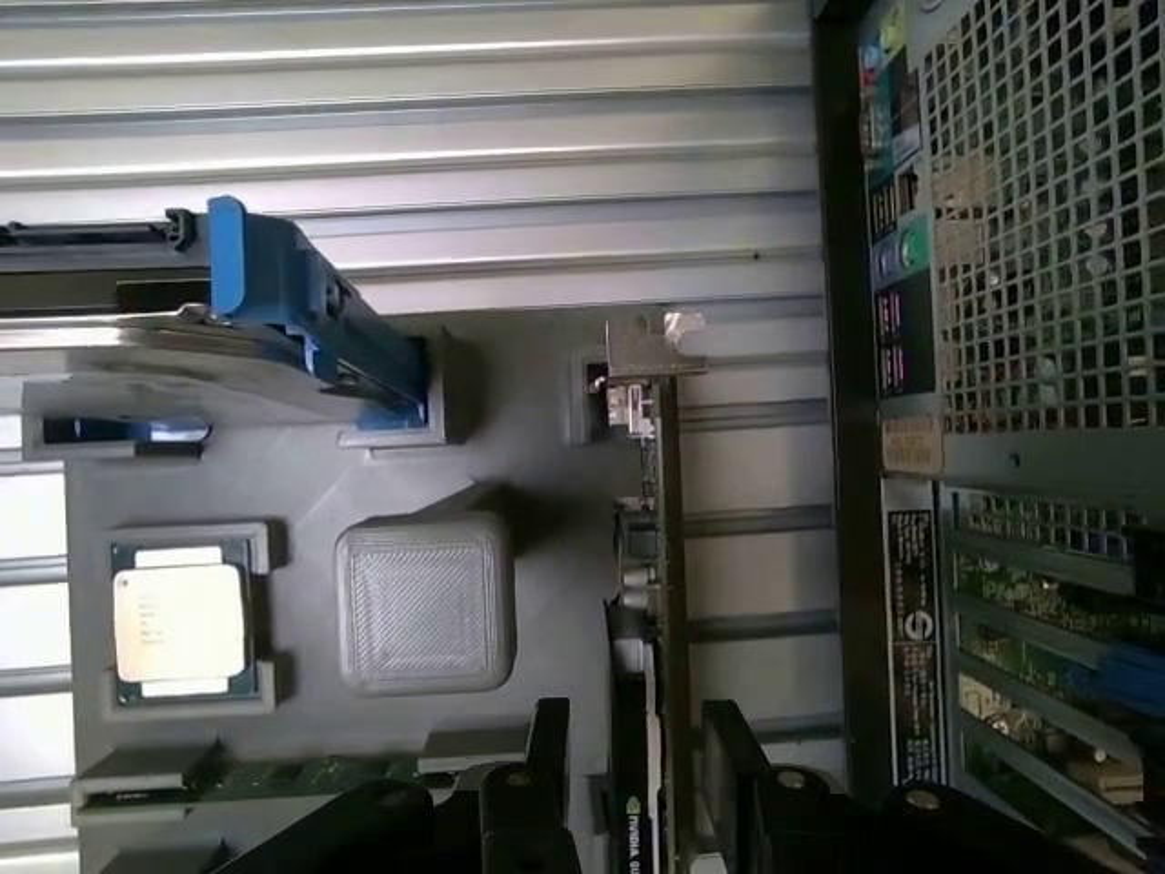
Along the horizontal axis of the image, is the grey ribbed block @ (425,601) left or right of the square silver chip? right
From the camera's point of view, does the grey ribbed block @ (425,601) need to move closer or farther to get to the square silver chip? farther
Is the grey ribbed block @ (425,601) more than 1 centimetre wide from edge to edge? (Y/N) Y
